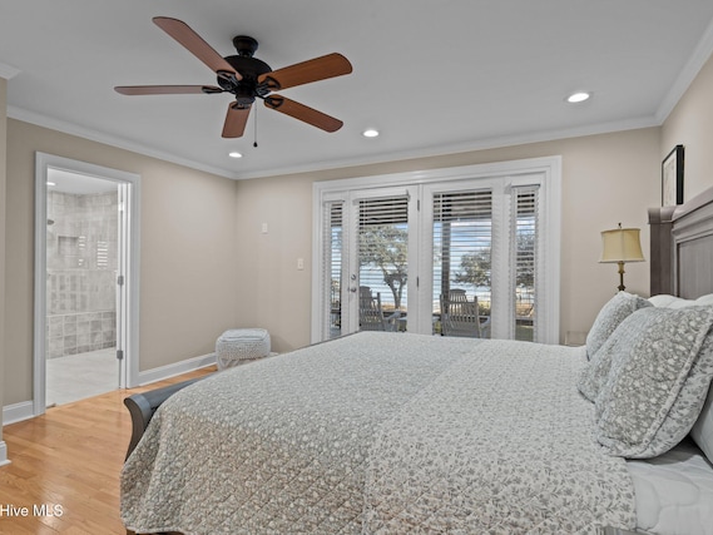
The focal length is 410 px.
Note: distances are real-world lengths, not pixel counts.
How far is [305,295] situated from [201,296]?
122 cm

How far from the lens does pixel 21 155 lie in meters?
3.15

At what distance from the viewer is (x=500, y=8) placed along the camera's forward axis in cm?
193

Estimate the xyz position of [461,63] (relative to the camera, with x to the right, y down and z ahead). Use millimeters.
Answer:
(621, -1208, 2435)

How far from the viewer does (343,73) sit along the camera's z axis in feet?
6.22

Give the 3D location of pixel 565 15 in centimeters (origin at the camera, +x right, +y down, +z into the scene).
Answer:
(100, -121, 198)

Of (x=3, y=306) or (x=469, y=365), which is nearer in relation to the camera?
(x=469, y=365)

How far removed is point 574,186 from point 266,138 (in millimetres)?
2785

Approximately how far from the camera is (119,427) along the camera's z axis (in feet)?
10.1

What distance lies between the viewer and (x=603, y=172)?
3468 millimetres

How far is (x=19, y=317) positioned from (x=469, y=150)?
4.12 m

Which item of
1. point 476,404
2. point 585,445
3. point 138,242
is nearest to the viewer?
point 585,445

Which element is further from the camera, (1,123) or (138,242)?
(138,242)

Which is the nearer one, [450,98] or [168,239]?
[450,98]

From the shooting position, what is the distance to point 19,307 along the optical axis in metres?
3.16

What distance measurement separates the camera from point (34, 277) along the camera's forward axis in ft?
10.7

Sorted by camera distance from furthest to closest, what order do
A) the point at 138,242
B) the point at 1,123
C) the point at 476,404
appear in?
the point at 138,242 > the point at 1,123 > the point at 476,404

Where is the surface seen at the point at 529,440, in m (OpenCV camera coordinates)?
(0.48, 0.48, 1.15)

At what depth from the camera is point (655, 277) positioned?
2617 millimetres

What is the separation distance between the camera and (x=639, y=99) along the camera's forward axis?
296 centimetres

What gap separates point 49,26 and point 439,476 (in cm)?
270

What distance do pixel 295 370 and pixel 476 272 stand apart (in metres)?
2.55

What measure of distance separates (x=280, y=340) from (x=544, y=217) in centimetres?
321
